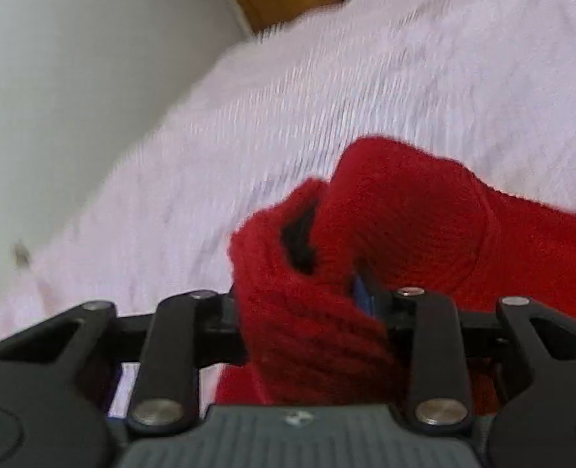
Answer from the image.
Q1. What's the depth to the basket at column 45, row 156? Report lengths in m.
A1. not in frame

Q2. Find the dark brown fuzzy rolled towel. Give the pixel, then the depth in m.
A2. dark brown fuzzy rolled towel not found

